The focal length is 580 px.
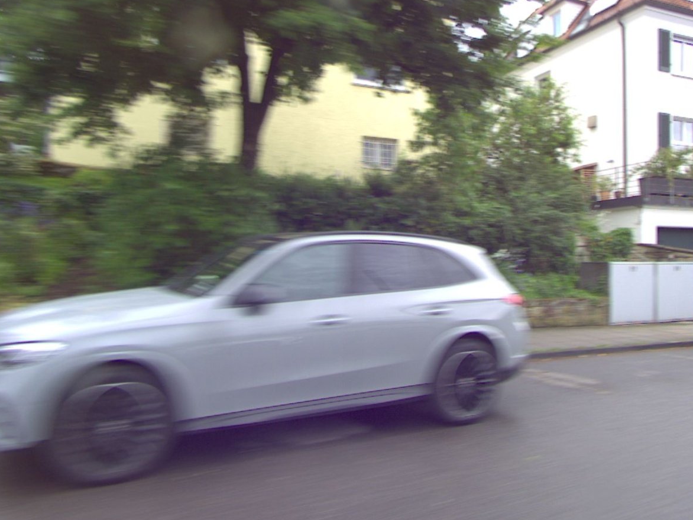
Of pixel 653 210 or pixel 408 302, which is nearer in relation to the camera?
pixel 408 302

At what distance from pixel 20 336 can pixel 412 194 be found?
9.96 m

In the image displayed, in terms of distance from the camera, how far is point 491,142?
15989mm

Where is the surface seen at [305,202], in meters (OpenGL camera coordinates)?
(-0.79, 1.11, -11.67)

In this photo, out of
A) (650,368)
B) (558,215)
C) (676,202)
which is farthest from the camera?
(676,202)

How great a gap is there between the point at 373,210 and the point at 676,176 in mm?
10512

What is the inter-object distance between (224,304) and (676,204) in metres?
16.7

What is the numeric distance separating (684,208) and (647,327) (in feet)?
28.4

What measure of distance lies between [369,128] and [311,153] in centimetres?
197

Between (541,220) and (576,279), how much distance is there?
56.3 inches

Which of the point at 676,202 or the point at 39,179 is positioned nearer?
the point at 39,179

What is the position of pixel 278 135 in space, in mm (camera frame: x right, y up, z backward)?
(-1829, 3242, -15938)

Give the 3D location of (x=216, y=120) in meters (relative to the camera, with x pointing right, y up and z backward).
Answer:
(-3.33, 3.46, -15.27)

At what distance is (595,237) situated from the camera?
44.7 feet

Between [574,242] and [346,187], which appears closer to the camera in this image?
[346,187]

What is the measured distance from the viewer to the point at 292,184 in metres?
11.8

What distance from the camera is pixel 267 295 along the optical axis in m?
4.35

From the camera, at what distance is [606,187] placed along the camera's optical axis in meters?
17.8

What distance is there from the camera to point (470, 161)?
12865mm

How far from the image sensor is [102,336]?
3711mm

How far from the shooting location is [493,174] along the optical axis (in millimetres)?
14411

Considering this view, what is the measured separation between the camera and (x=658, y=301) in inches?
483

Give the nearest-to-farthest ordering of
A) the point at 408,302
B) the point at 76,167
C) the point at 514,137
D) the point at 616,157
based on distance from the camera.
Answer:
the point at 408,302, the point at 76,167, the point at 514,137, the point at 616,157
